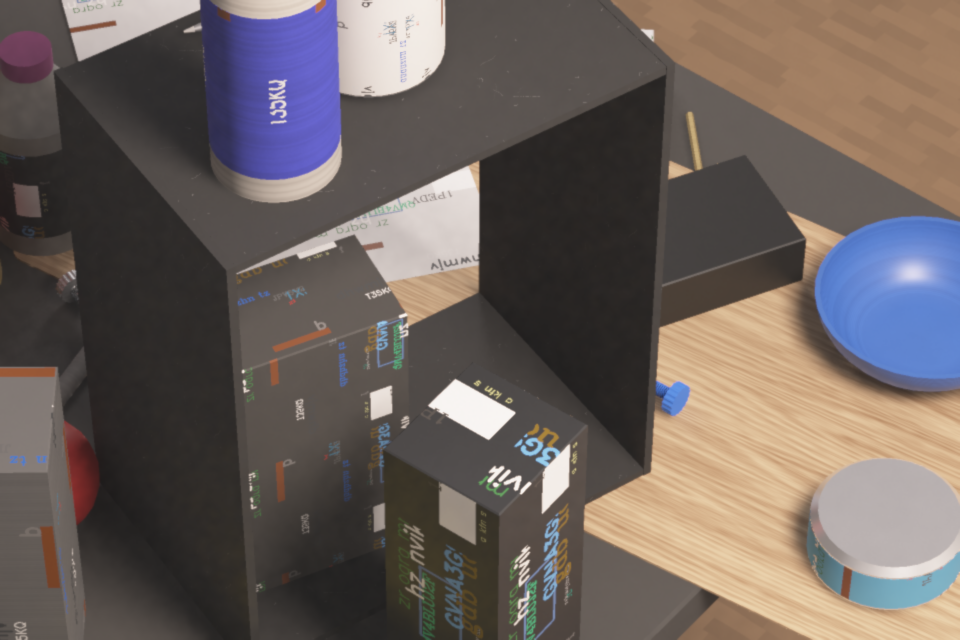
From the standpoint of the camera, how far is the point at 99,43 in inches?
88.68

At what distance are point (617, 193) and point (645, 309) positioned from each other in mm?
69

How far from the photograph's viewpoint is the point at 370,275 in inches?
73.31

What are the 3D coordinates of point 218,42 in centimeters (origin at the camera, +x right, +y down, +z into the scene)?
(-12.0, -12.7, 165.8)

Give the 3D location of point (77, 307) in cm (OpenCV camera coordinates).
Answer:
(-23.3, -0.7, 209.9)

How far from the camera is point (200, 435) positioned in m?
1.821

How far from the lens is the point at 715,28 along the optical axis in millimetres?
3499

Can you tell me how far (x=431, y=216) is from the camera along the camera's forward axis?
214.9cm

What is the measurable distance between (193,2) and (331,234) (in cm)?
22.5

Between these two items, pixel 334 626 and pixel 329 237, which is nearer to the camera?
pixel 334 626

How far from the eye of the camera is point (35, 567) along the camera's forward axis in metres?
1.811

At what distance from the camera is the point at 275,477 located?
74.17 inches

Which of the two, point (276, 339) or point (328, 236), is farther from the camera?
point (328, 236)

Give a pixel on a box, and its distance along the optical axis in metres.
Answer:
(725, 240), 2.087 metres

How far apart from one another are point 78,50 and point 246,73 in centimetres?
60.6

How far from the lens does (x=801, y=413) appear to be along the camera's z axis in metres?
2.043

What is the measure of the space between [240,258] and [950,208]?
5.663 ft

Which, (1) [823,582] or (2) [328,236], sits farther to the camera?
(2) [328,236]
